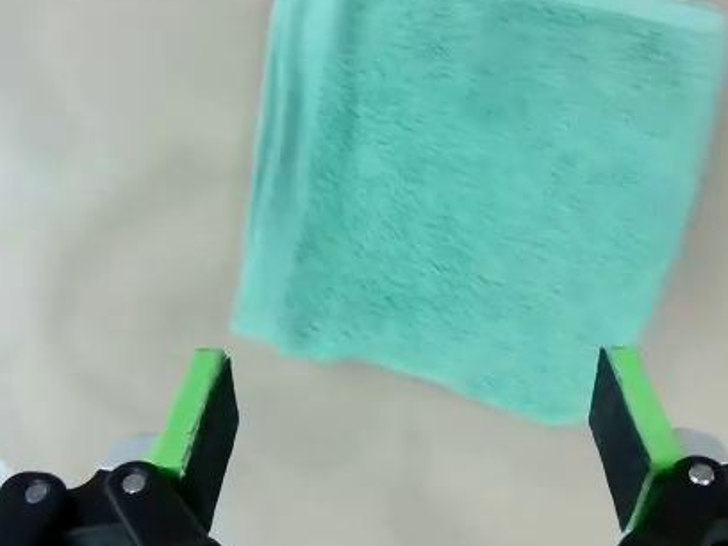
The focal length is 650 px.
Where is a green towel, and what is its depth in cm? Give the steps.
Pixel: (484, 181)
Edge pixels: (263, 90), (693, 204)
Span in the image = sqrt((693 - 263)^2 + (204 - 90)^2) = 445 px
True span ≈ 17.9 cm
Distance = focal length * true span / span in the image = 650 * 17.9 / 445 = 26.1 cm
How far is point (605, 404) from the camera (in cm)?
11.8
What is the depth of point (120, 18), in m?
0.300
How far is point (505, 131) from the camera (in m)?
0.245
